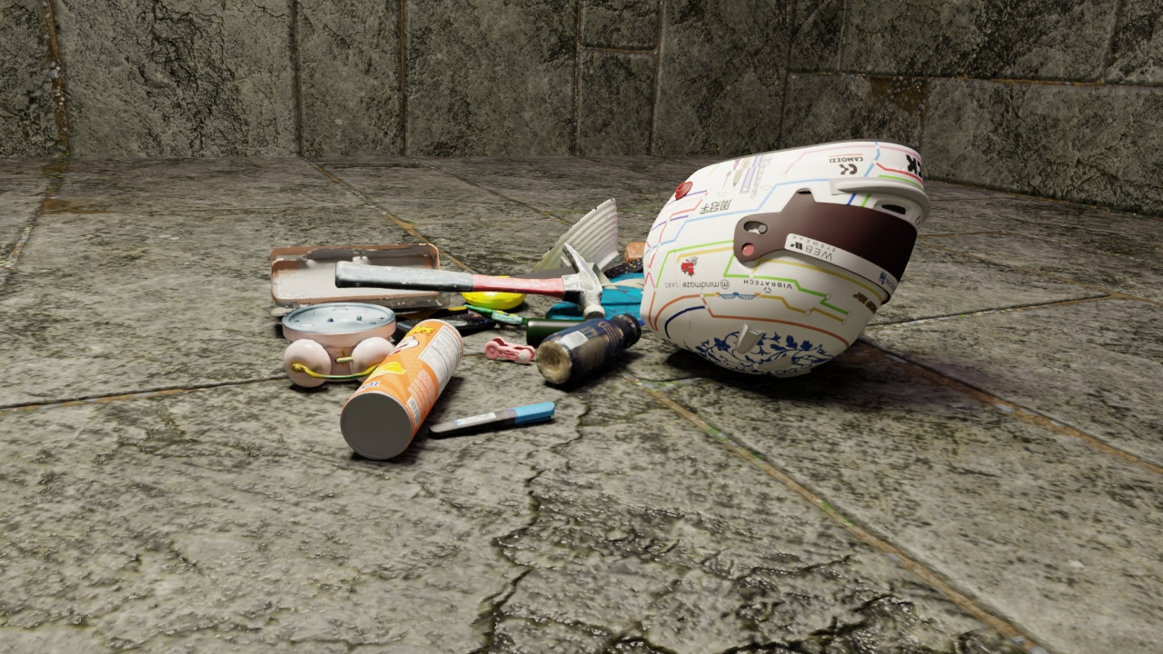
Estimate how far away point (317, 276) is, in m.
1.005
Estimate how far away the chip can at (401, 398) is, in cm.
79.1
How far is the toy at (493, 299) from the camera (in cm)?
115.7
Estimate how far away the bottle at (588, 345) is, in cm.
93.2
